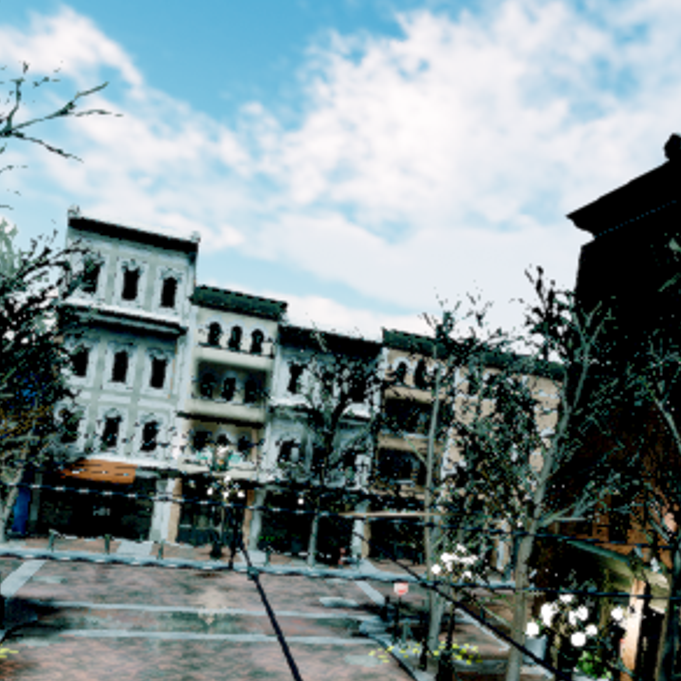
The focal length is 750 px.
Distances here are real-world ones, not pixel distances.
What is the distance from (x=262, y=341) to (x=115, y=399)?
23.4ft

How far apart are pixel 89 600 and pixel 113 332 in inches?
612

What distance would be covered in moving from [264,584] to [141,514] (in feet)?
30.4

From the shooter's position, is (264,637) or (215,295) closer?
(264,637)

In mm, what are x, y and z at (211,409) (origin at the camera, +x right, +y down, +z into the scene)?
(-5855, 3598, 37764)

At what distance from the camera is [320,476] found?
36.2 m

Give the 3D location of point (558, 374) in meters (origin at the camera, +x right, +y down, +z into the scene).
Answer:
(12.43, 1.96, 41.14)

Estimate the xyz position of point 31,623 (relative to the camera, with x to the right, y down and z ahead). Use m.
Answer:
(-8.14, 7.82, 21.34)

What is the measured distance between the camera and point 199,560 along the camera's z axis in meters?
32.6

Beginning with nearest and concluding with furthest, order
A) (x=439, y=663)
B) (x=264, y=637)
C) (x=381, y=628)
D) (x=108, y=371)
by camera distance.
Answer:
(x=439, y=663)
(x=264, y=637)
(x=381, y=628)
(x=108, y=371)

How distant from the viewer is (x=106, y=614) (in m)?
23.0

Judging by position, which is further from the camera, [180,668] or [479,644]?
[479,644]

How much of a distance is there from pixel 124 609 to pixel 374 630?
300 inches

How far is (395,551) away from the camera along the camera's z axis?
38575 millimetres

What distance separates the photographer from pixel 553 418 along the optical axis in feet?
134

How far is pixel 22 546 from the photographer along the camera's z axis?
3210 centimetres

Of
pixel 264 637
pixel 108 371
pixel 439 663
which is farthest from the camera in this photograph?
pixel 108 371

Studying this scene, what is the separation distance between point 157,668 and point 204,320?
21.7 meters

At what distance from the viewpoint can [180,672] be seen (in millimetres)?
18095

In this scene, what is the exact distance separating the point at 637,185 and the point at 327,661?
15473 mm

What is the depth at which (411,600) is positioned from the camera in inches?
1139

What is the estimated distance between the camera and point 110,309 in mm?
37064

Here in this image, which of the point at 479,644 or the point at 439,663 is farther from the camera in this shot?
the point at 479,644
